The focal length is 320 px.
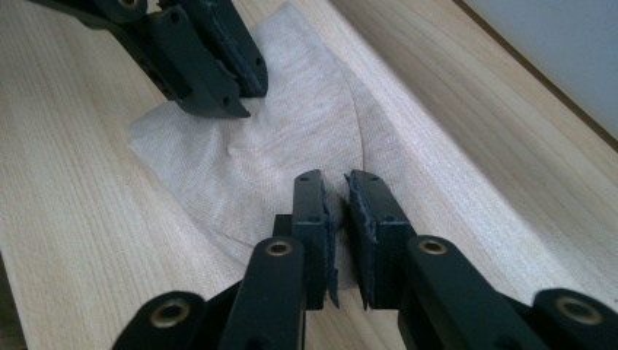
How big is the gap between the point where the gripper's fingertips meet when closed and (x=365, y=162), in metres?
0.020

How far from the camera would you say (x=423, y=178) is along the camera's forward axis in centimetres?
12.1

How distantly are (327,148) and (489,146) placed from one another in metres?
0.069

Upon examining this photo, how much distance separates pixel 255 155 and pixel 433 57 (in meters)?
0.090

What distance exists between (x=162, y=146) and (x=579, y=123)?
0.512 ft

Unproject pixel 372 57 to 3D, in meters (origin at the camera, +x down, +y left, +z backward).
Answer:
(-0.051, -0.028, -0.139)

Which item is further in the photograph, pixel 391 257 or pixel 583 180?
pixel 583 180

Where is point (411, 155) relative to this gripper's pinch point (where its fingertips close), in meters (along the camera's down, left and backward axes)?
(-0.014, -0.032, -0.012)

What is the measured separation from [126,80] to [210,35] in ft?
0.234

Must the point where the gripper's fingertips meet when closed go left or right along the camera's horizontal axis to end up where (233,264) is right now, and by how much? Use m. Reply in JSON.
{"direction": "left", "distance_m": 0.036}

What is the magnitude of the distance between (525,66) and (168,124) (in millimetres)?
143

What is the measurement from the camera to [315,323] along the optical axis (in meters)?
0.109

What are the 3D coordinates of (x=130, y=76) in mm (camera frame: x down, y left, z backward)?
(-46, 83, -147)

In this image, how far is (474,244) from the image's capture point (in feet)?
0.369

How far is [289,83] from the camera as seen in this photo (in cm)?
10.5

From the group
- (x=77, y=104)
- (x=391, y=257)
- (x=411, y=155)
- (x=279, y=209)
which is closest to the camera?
(x=391, y=257)

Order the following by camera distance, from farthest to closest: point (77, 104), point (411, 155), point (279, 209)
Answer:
1. point (77, 104)
2. point (411, 155)
3. point (279, 209)

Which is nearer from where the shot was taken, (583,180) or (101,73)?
(583,180)

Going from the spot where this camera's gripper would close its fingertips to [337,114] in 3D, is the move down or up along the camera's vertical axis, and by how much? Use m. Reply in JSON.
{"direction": "up", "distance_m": 0.025}

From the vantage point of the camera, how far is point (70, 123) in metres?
0.143

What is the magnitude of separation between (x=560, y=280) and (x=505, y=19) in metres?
0.099

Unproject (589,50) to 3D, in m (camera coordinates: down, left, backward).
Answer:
(-0.041, -0.092, -0.103)

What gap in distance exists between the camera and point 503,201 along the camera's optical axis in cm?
11.6

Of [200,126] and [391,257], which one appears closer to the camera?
[391,257]

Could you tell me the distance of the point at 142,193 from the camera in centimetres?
12.9

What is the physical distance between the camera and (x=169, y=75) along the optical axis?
93 millimetres

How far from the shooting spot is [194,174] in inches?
4.05
